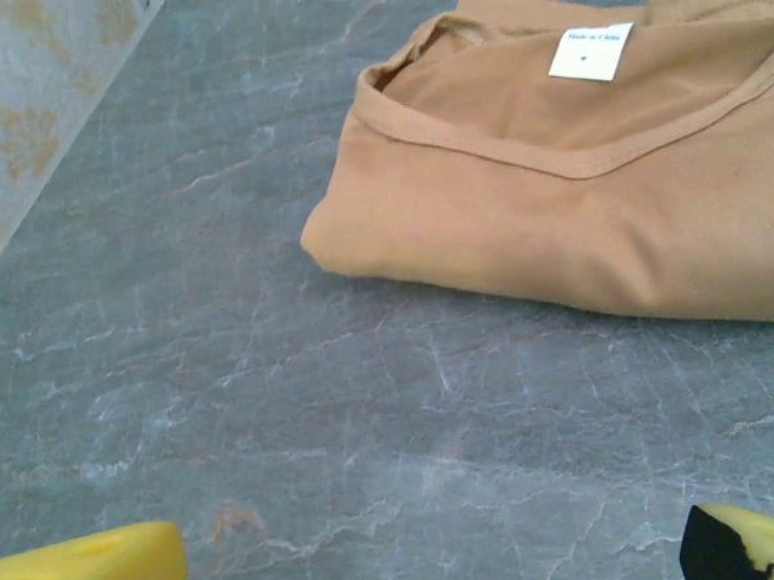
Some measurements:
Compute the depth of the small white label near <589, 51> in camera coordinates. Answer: 20.8 cm
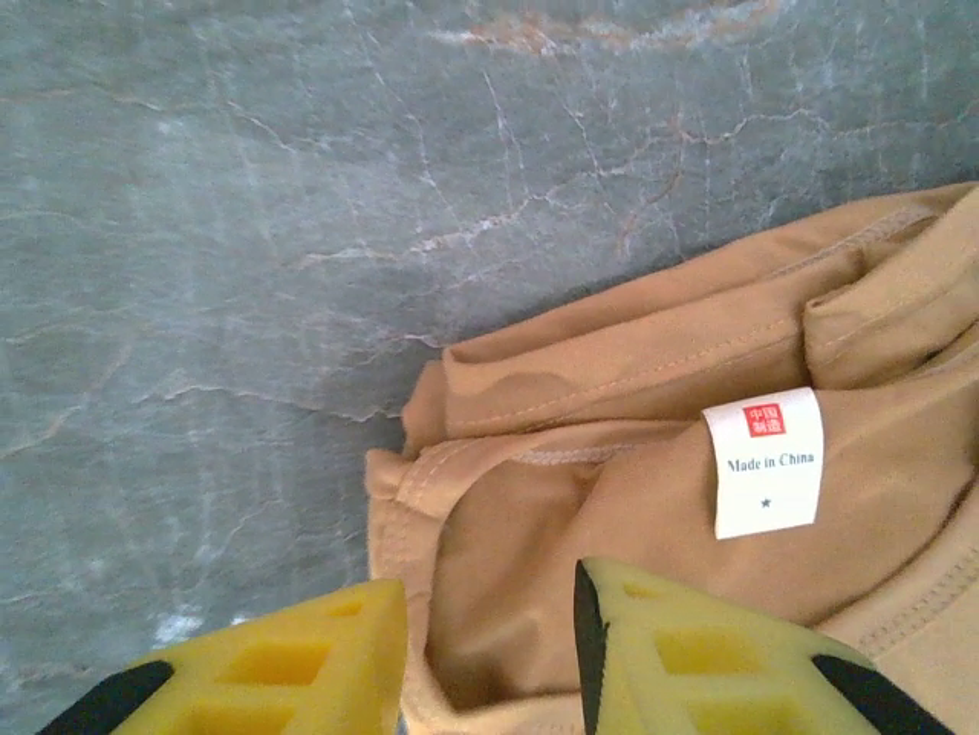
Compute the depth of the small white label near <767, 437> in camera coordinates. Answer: 13.8 cm
